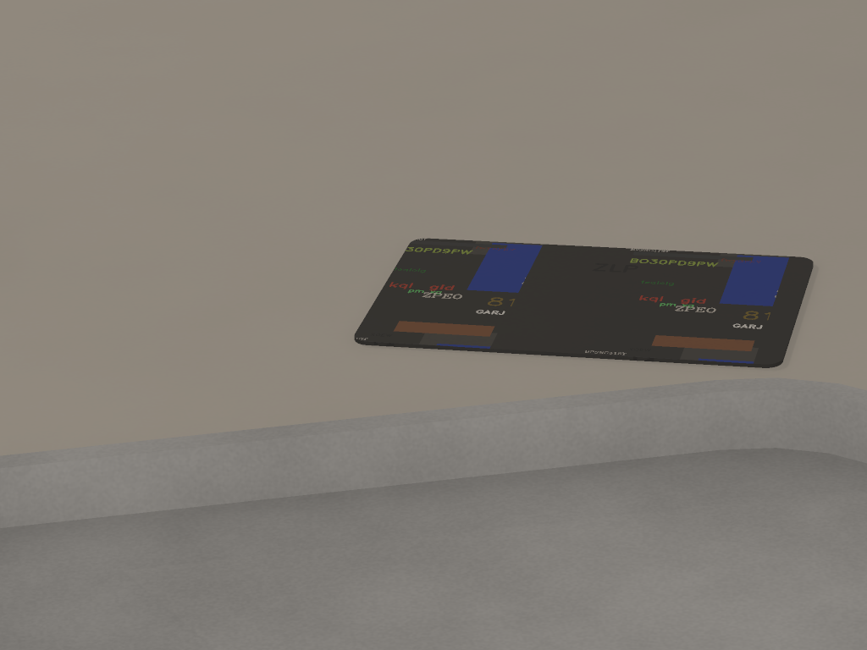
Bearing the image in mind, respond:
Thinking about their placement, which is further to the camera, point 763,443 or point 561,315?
point 561,315

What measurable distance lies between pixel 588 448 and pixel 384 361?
0.220ft

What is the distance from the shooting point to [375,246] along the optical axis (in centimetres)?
71.1

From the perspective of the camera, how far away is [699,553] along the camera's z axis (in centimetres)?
57.2

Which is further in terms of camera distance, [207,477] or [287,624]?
[207,477]

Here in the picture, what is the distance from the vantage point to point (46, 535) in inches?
23.17

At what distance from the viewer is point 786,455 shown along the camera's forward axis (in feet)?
1.985

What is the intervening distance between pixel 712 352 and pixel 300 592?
0.123 meters

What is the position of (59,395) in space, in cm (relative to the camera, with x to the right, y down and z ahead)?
(-7.3, 1.4, 64.9)

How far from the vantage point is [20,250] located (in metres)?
0.718

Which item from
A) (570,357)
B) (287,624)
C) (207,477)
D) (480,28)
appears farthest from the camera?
(480,28)

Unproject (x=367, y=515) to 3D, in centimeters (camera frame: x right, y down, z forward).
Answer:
(-1.2, 3.4, 59.0)

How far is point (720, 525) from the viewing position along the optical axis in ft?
1.907

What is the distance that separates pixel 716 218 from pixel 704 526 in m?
0.149

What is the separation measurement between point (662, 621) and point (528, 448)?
0.201 ft

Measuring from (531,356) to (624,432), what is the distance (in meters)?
0.056

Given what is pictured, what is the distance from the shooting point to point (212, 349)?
666 millimetres

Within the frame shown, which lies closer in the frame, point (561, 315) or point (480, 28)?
point (561, 315)

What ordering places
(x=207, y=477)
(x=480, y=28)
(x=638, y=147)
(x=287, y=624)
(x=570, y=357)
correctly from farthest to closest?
1. (x=480, y=28)
2. (x=638, y=147)
3. (x=570, y=357)
4. (x=207, y=477)
5. (x=287, y=624)

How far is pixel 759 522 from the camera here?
22.90 inches

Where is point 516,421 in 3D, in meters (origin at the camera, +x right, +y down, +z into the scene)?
(0.015, 0.017, 0.600)

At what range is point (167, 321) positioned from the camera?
26.77 inches

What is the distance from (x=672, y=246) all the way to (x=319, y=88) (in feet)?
0.434
